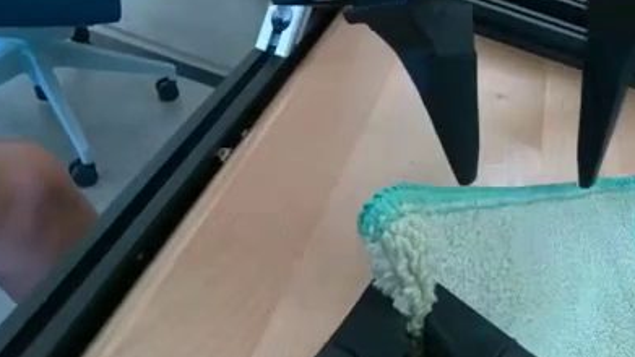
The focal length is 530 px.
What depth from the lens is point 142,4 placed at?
1751mm

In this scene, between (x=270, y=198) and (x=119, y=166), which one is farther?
(x=119, y=166)

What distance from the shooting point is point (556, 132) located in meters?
0.298

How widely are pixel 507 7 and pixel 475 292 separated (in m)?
0.246

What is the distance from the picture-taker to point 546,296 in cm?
20.4

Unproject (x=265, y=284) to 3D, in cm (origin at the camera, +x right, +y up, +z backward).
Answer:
(-1.9, -4.0, -19.9)

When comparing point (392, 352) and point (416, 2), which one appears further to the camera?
point (416, 2)

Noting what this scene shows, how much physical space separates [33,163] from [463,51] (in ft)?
1.495

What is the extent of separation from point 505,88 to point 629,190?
9.8cm

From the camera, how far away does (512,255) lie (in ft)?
0.708

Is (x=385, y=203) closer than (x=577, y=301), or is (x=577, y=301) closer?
(x=385, y=203)

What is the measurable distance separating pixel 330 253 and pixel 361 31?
18.9 centimetres

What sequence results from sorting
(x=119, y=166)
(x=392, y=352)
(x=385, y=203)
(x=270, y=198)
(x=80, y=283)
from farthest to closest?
1. (x=119, y=166)
2. (x=270, y=198)
3. (x=80, y=283)
4. (x=385, y=203)
5. (x=392, y=352)

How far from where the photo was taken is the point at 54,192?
53.6cm

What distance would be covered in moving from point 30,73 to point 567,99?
1272 millimetres

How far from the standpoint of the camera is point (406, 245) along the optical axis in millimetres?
96

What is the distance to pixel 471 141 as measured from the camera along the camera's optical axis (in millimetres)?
209

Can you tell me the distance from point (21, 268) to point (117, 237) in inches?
15.72

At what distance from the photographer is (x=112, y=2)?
3.618 ft

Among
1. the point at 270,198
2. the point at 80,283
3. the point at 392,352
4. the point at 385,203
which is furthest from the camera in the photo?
the point at 270,198

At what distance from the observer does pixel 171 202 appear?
0.221 metres

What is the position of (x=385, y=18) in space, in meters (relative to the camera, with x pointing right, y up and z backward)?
(0.026, 0.059, -0.199)

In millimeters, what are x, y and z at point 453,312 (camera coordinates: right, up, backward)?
(22, -22, -83)
